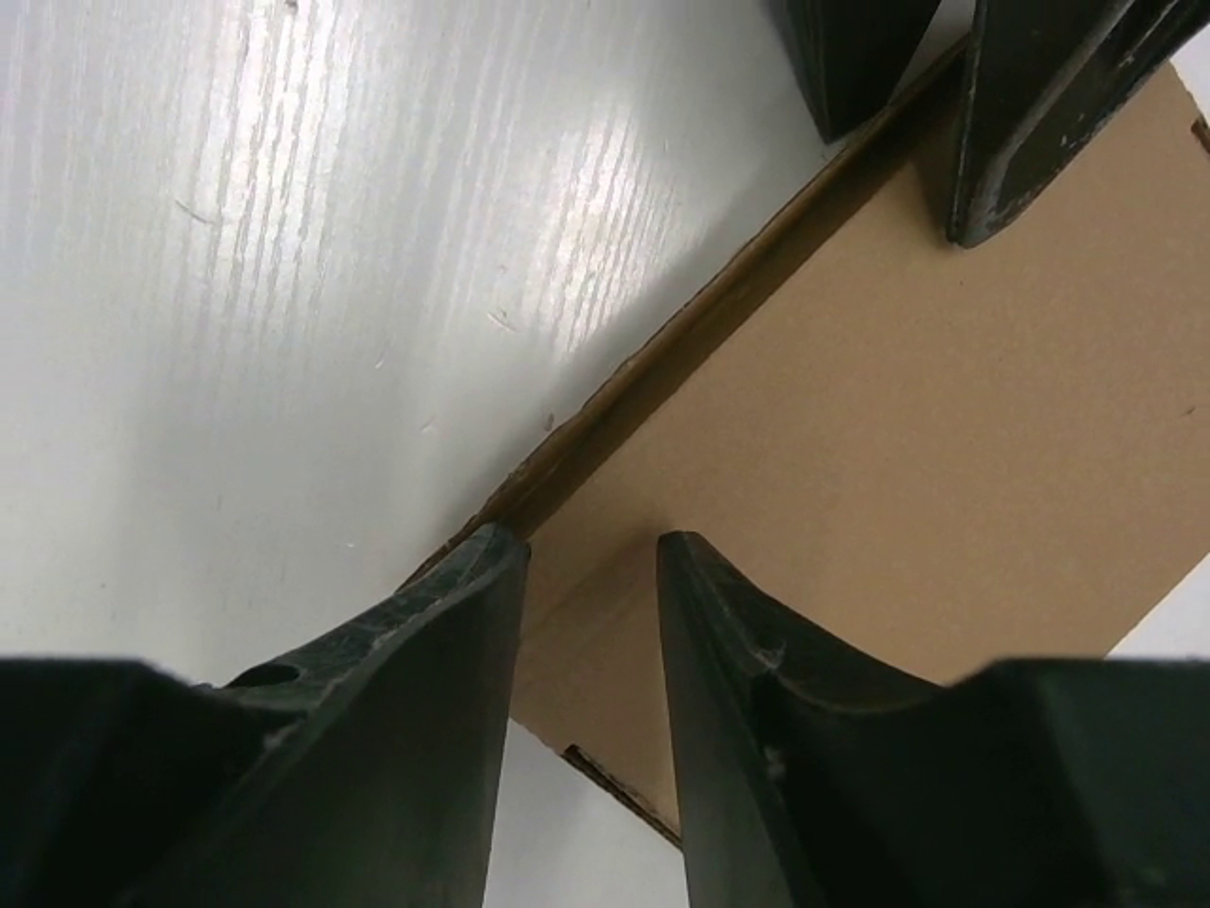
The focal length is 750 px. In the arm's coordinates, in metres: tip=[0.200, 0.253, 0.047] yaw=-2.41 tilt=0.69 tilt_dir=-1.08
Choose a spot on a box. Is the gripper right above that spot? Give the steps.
Box: pixel (938, 443)
Where the gripper would land: (584, 535)
Error right in the image ≈ 0.078 m
Error up in the image ≈ 0.017 m
Image right, in the arm's axes = (cos(yaw), sin(yaw)) = (cos(-2.41), sin(-2.41)) = (-0.744, -0.668)
Image up, in the arm's axes = (-sin(yaw), cos(yaw)) = (0.668, -0.744)
Move = error right × image right + error up × image up = 0.078 × (-0.744, -0.668) + 0.017 × (0.668, -0.744) = (-0.047, -0.065) m
New position = tip + move = (0.200, 0.253) + (-0.047, -0.065) = (0.153, 0.188) m
Length of the move = √((-0.047)² + (-0.065)²) = 0.080 m
Lined up (within 0.02 m)? 0.080 ≥ 0.02, so no
